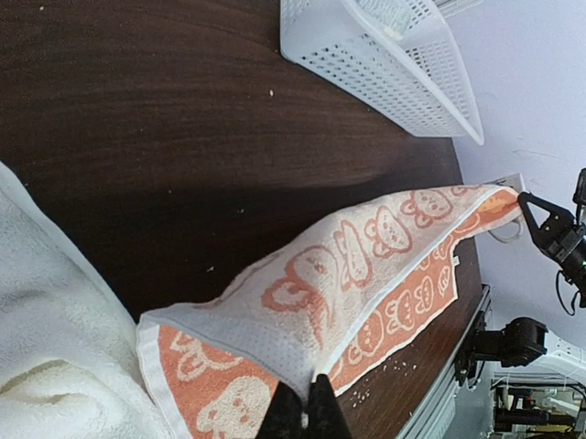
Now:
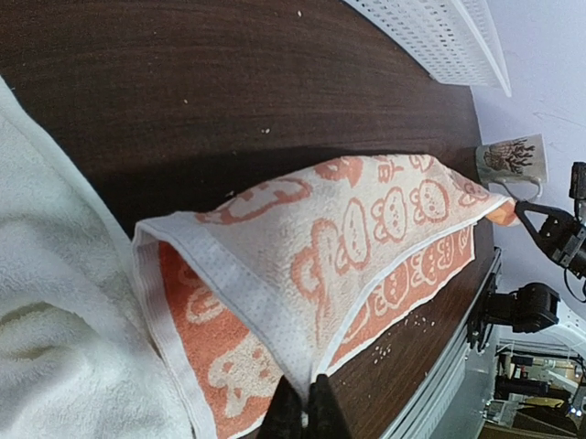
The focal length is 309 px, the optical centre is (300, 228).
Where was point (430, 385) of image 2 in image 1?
[417, 423]
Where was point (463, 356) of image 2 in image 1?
[452, 394]
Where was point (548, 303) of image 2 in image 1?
[534, 335]
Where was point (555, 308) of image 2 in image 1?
[542, 339]
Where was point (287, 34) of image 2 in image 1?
[259, 116]
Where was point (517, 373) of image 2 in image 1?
[519, 403]
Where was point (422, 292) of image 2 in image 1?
[399, 337]
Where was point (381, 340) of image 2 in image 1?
[358, 386]
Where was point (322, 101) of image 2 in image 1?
[293, 176]
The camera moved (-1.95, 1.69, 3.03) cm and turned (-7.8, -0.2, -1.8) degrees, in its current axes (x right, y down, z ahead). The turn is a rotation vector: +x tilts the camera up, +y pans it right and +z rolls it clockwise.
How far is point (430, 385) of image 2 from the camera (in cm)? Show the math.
Same point in image 1: (417, 423)
Lens distortion: too large to triangulate
Estimated depth ≈ 36.1 cm
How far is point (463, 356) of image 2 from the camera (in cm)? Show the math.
Same point in image 1: (452, 394)
Lens distortion: too large to triangulate
Estimated depth ≈ 44.9 cm
